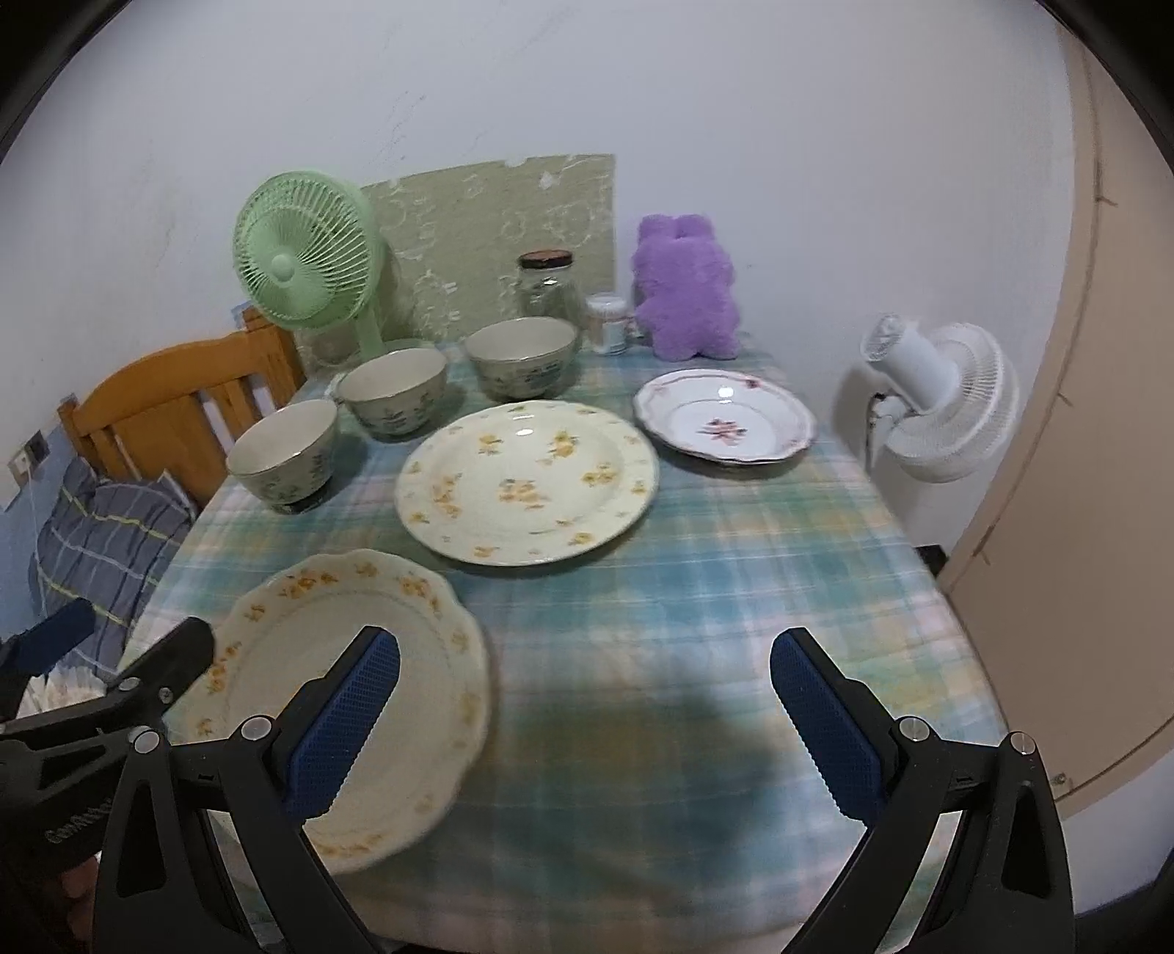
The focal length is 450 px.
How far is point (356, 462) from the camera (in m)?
0.43
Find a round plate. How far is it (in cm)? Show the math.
Location: (532, 481)
Endpoints: (397, 508), (657, 460)
Size in the image = √((657 - 397)² + (508 - 460)²) = 264 px
Physical size ≈ 20.6 cm
Distance from the camera = focal length × physical size / size in the image = 450 × 20.6 / 264 = 35.1 cm
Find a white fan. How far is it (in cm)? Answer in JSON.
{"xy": [952, 412], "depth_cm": 50.8}
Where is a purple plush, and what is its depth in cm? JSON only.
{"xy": [682, 269], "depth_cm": 52.6}
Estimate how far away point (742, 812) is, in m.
0.18
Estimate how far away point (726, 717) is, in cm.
22.8
